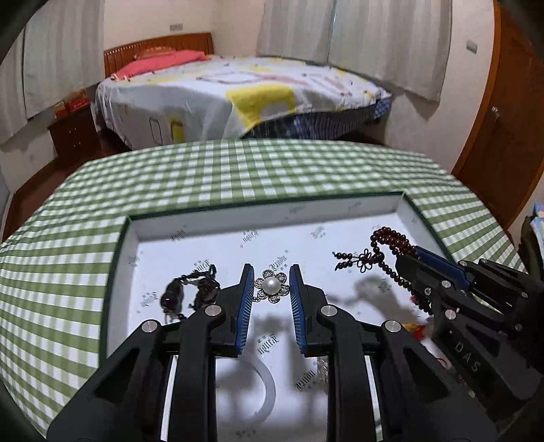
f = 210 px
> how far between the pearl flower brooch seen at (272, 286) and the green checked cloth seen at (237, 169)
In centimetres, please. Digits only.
24.1
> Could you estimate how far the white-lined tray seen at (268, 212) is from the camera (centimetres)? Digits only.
21.0
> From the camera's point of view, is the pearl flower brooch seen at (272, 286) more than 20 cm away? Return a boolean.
False
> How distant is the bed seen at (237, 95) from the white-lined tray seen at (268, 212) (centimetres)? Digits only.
32.3
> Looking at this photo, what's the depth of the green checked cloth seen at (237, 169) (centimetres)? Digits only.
32.5
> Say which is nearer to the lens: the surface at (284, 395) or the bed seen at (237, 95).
surface at (284, 395)
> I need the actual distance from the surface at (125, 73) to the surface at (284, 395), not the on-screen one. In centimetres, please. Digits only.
211.3
